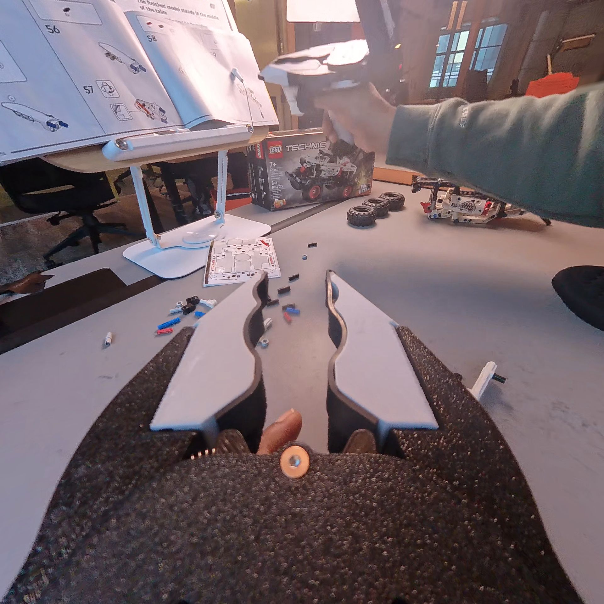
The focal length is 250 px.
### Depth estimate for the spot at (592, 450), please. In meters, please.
Looks like 0.174 m.

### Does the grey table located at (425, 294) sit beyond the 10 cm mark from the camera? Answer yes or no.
Yes.

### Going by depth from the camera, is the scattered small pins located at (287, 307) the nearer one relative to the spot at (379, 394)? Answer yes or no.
No.

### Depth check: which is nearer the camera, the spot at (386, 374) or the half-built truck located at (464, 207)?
That would be the spot at (386, 374).

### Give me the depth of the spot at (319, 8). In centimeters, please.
It's roughly 52.6 cm from the lens.

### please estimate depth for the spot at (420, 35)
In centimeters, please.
I'd say 394.4 cm.

